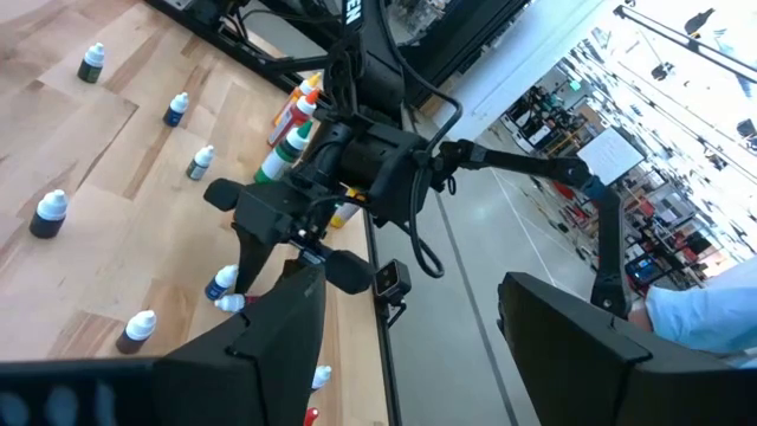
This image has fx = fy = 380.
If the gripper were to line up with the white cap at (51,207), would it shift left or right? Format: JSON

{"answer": "left"}

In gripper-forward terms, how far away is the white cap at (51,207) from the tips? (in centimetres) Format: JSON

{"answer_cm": 17.7}

